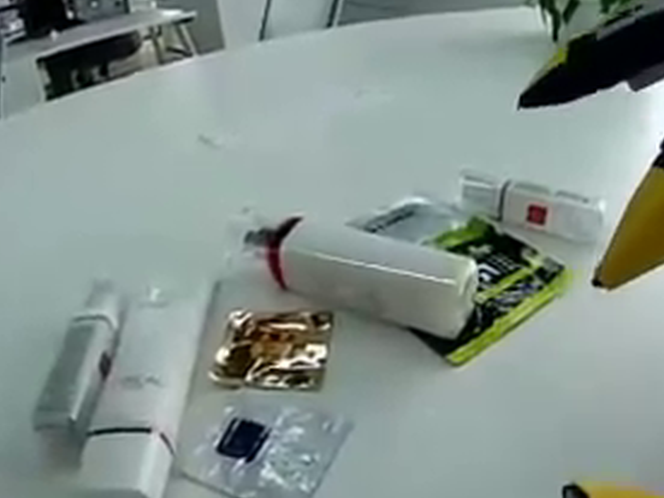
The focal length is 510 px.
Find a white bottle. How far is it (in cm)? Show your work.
Location: (402, 282)
Edges: (349, 310), (371, 233)
Apparent size = sqrt((371 - 349)**2 + (310 - 233)**2) = 80 px
Physical size ~ 4.8 cm
Depth = focal length * physical size / apparent size = 510 * 4.8 / 80 = 30.6 cm
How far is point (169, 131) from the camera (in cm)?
66.6
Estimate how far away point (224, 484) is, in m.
0.222
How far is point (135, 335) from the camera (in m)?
0.286
